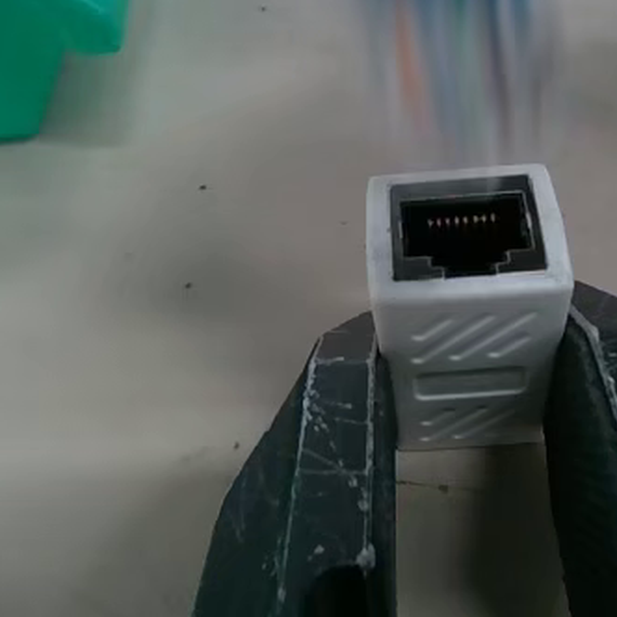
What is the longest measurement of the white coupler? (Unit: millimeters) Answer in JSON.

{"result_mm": 35}

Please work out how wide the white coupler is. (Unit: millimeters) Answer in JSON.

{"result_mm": 20}

